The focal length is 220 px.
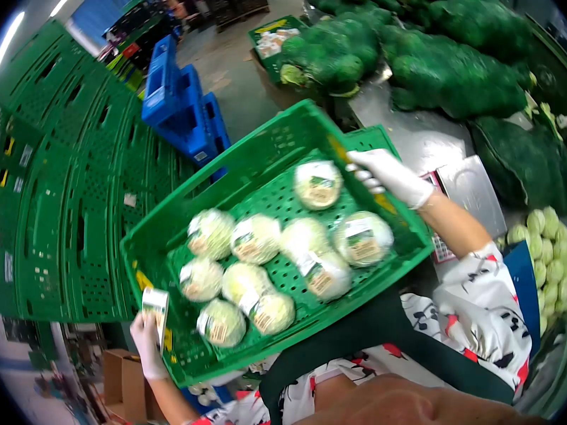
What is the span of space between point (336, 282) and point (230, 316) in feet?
0.861

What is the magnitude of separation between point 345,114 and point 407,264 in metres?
1.315

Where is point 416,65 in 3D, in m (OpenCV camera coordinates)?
(0.487, -0.543, 0.556)

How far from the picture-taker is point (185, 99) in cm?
132.5

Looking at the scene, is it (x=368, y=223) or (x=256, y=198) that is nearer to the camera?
(x=368, y=223)

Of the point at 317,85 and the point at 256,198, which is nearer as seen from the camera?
the point at 256,198

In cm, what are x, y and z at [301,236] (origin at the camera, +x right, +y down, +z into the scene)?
(3.8, 5.0, 45.9)

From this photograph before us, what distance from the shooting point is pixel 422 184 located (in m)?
0.291

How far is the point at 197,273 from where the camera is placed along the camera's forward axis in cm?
48.4

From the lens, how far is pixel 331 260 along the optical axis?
0.445 metres

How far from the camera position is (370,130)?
62.8 centimetres

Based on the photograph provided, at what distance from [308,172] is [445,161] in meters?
0.682

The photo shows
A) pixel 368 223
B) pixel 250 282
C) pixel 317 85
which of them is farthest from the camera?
pixel 317 85

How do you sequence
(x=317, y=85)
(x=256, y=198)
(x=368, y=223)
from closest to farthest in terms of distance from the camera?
(x=368, y=223) → (x=256, y=198) → (x=317, y=85)

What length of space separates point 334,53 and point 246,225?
2.448 feet

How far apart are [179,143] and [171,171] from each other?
18.3cm

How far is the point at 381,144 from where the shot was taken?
0.612 metres

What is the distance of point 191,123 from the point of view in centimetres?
123.6

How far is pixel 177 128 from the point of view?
1.195 m

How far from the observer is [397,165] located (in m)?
0.312

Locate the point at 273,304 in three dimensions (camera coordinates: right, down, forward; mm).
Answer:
(-22, 201, 446)

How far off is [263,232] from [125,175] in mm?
758

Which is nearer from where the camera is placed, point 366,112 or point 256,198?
point 256,198
